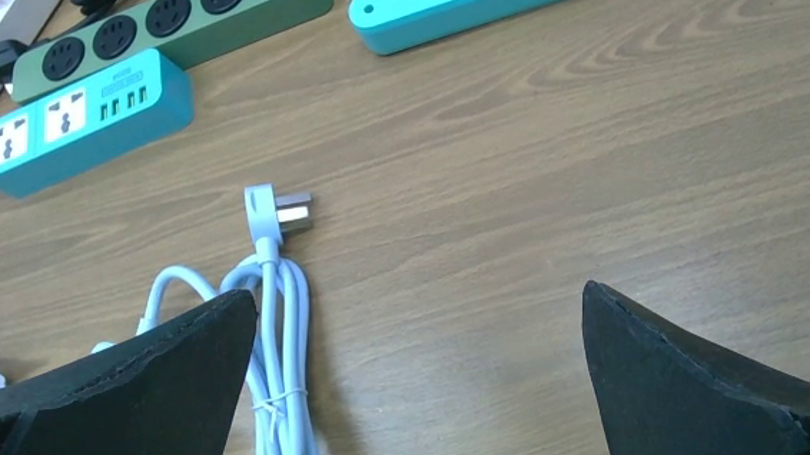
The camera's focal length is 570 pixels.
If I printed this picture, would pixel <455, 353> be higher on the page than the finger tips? No
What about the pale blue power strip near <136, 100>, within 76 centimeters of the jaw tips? Yes
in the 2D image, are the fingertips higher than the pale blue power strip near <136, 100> No
